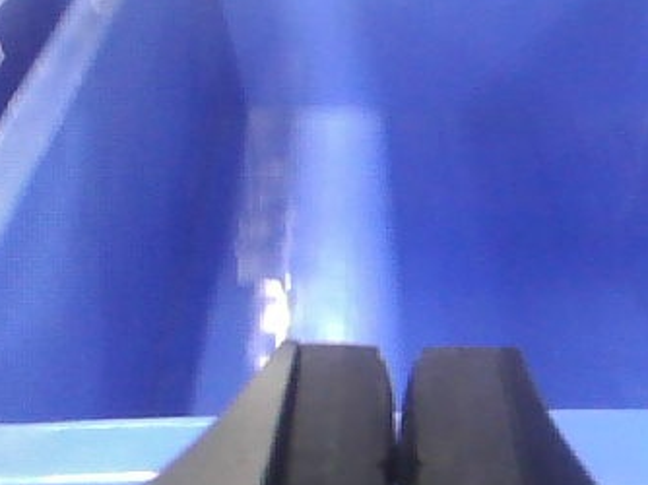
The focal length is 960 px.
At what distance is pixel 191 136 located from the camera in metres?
0.539

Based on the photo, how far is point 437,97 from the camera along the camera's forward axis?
646 mm

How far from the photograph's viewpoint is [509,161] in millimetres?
604

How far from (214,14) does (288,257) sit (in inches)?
6.95

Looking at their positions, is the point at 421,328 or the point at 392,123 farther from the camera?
the point at 392,123

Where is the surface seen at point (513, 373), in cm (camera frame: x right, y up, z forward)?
(2.3, -1.6, 11.8)

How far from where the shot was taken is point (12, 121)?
1.045ft

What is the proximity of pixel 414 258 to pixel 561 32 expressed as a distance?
20.2 centimetres

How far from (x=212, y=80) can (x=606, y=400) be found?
31.2cm

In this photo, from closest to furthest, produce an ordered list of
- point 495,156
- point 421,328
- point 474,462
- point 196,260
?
point 474,462, point 421,328, point 196,260, point 495,156

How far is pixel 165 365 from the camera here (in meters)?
0.459

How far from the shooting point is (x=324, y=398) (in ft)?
0.376

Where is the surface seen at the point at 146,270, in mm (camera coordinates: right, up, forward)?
(-79, -12, 435)

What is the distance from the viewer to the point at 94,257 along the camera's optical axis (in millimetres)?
359

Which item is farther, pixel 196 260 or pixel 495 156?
pixel 495 156

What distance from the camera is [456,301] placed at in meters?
0.499

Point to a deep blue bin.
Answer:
(2, 342)

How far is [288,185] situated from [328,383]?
47.0 cm
